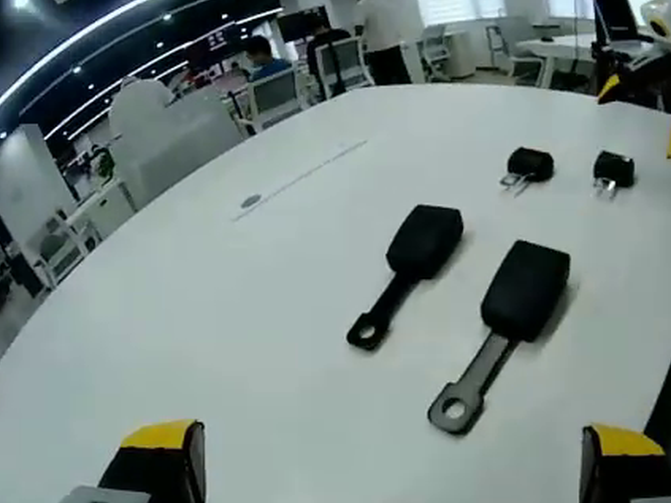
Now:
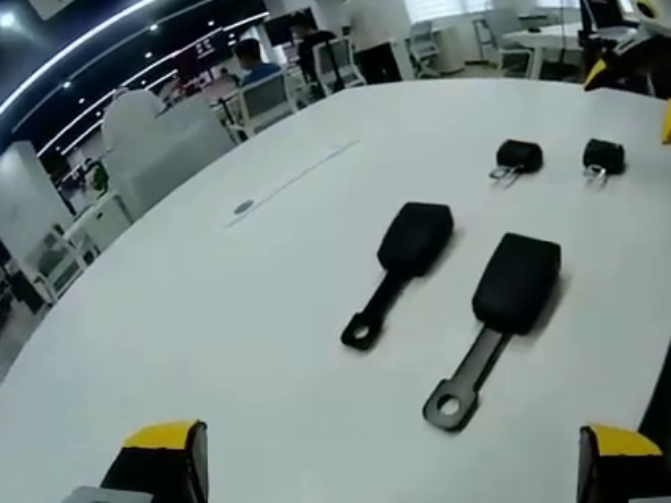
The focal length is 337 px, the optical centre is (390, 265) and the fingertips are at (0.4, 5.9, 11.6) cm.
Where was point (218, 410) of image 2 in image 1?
[217, 402]
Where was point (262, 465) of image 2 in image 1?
[262, 462]
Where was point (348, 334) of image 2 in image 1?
[353, 333]
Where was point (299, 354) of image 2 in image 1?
[303, 352]
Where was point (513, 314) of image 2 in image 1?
[521, 321]
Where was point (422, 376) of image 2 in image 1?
[427, 378]
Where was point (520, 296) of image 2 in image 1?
[528, 304]
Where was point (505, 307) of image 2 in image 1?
[513, 313]
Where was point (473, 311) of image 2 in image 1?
[481, 316]
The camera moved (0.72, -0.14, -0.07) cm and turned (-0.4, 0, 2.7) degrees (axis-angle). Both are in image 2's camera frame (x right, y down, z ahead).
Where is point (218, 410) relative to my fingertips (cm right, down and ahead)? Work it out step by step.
In image 1: (217, 402)
Lens distortion: too large to triangulate
Depth: about 24.2 cm
Right of the camera: about -14.7 cm
Down from the camera: about 12.4 cm
Offset = (right, down, depth) - fingertips = (-14.7, 12.4, 24.2) - (0.4, 5.9, 11.6) = (-15.1, 6.5, 12.6) cm
Would closing now pinch that exact spot? no
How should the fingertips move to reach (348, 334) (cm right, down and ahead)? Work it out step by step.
In image 1: (353, 333)
Lens distortion: small
Corrected for the turn = (353, 333) rotated by (0.4, 0, -2.7) degrees = (356, 332)
Disparity in x = 356 - 348 = 8 px, too small to triangulate
Depth: about 26.0 cm
Right of the camera = (x - centre x) * depth / focal length = (348 - 390) * 26.0 / 337 = -3.2 cm
Down from the camera = (y - centre y) * depth / focal length = (334 - 265) * 26.0 / 337 = 5.3 cm
Offset = (right, down, depth) - fingertips = (-3.2, 5.3, 26.0) - (0.4, 5.9, 11.6) = (-3.6, -0.6, 14.4) cm
Would closing now pinch that exact spot? no
